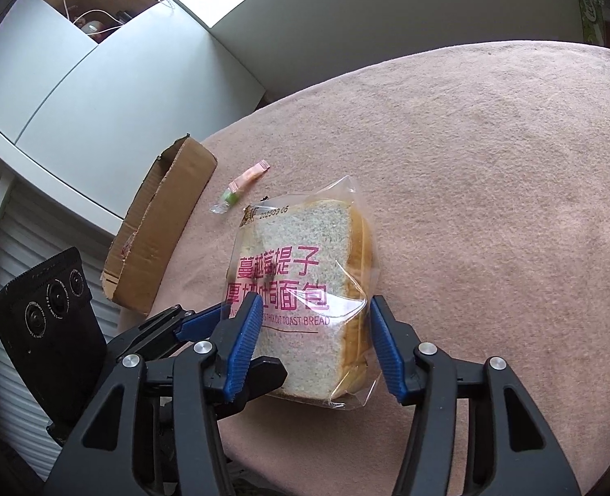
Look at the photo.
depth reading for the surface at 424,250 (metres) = 0.13
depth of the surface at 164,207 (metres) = 0.29
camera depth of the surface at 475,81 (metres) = 0.14
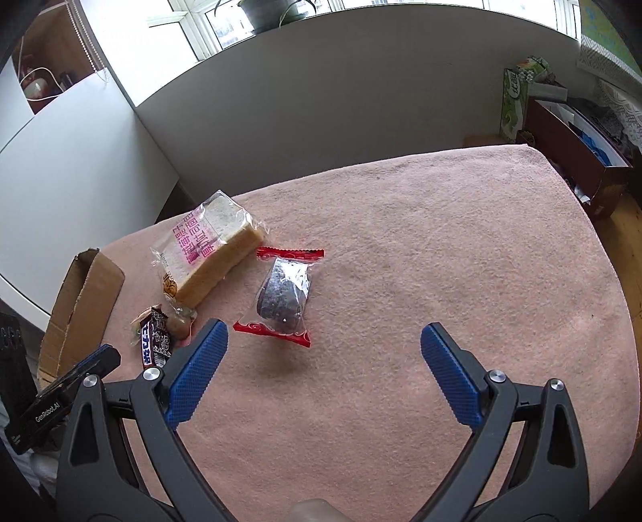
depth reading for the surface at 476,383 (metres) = 0.06
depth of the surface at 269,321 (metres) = 0.16
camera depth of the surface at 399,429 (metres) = 0.12
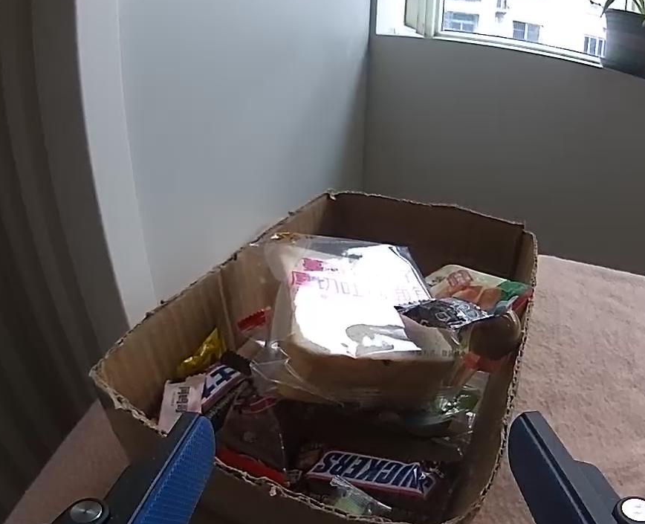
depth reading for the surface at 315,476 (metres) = 0.18
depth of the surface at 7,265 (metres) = 0.30
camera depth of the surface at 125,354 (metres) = 0.20
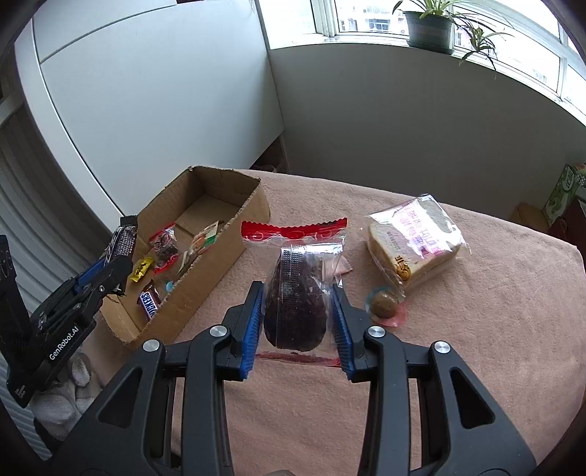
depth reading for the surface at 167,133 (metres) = 0.37
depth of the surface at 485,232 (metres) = 0.24
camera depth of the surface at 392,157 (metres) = 0.69
